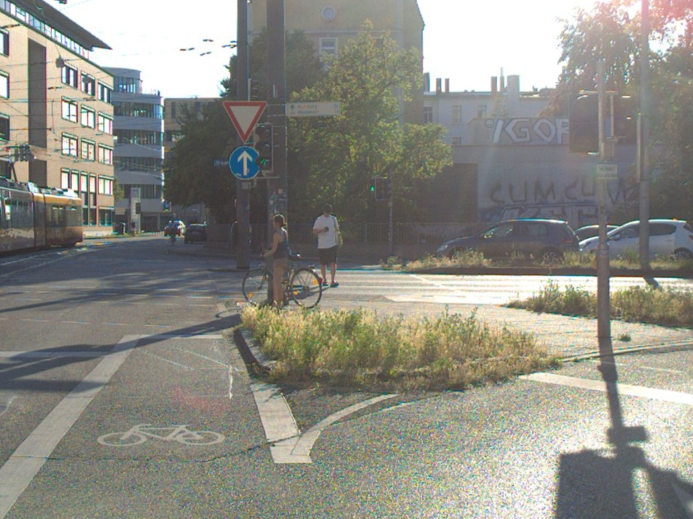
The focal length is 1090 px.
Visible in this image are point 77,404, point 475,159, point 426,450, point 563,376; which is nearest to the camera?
point 426,450

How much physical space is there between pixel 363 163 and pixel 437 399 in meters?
36.8

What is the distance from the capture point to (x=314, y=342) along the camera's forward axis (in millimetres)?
10737

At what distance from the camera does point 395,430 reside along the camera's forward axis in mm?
7813

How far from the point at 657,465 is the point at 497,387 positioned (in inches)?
123

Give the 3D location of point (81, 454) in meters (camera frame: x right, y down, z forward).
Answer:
(-1.69, 1.19, 6.93)

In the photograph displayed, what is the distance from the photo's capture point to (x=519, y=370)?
11035mm

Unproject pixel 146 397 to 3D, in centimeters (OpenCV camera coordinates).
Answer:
(-165, 109, 897)

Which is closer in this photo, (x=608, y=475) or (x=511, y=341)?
(x=608, y=475)

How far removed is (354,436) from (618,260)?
22.5m

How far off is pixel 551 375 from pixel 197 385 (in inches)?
138

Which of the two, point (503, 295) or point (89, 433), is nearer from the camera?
point (89, 433)

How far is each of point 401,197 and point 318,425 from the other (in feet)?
130

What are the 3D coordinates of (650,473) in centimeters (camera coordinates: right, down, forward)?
(182, 122, 660)

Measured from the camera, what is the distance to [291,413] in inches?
328

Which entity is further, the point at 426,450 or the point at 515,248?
the point at 515,248

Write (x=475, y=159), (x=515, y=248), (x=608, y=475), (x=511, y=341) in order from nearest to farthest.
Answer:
(x=608, y=475), (x=511, y=341), (x=515, y=248), (x=475, y=159)

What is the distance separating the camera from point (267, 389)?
950 cm

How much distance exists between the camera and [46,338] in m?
13.6

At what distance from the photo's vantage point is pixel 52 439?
724 centimetres

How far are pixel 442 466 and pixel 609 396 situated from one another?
135 inches

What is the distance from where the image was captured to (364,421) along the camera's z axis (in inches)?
317

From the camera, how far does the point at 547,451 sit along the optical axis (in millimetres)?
7194
